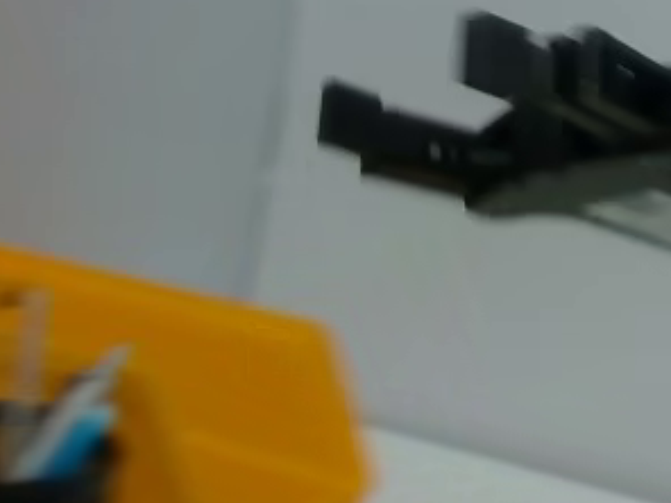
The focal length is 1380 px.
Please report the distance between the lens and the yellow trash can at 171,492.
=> It's about 46.8cm away.
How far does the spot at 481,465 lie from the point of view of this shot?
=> Somewhere near 87.2cm.
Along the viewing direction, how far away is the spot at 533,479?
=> Around 86.1cm.
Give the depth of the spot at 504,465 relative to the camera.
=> Approximately 88.1cm.
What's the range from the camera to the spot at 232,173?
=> 90.6cm or so.
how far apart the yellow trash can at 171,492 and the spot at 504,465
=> Straight line: 44.7cm.
